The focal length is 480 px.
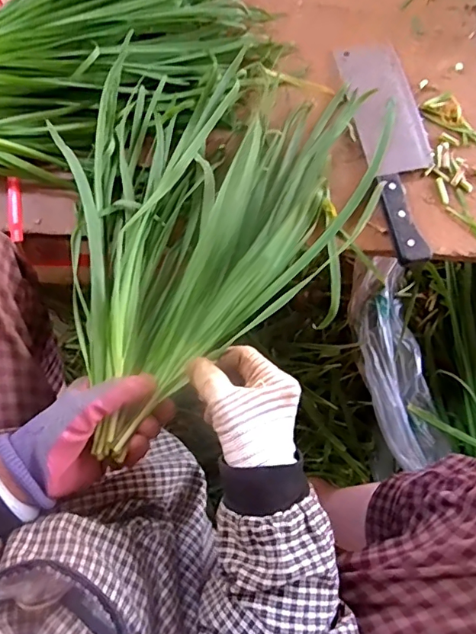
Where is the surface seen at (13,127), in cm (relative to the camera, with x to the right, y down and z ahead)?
(-22.3, -18.8, 48.0)

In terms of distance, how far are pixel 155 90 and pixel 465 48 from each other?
1.195ft

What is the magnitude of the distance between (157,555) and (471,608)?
0.747 feet

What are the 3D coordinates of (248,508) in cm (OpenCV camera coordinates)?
(0.7, 13.6, 34.4)

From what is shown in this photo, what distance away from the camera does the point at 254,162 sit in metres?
0.472

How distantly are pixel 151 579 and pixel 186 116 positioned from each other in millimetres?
431

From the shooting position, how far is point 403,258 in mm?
464

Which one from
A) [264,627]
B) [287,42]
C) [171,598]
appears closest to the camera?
[264,627]

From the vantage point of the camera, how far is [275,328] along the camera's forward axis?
0.710m

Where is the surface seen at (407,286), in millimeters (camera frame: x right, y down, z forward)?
(225, -41, 642)

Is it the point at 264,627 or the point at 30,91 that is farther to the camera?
the point at 30,91

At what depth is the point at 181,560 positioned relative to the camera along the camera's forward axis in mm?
412

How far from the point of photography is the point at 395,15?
57.9 centimetres

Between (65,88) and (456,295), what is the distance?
51.6cm

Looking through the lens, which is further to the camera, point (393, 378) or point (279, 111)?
point (393, 378)

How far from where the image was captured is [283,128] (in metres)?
0.508

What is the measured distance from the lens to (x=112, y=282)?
0.433m

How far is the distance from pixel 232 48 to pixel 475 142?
0.936ft

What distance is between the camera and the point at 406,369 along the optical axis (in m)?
0.578

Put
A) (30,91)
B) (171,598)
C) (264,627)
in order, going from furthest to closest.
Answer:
(30,91) → (171,598) → (264,627)

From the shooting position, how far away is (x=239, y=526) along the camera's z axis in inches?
13.44

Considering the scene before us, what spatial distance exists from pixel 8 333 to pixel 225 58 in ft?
1.206

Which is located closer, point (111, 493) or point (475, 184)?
point (111, 493)
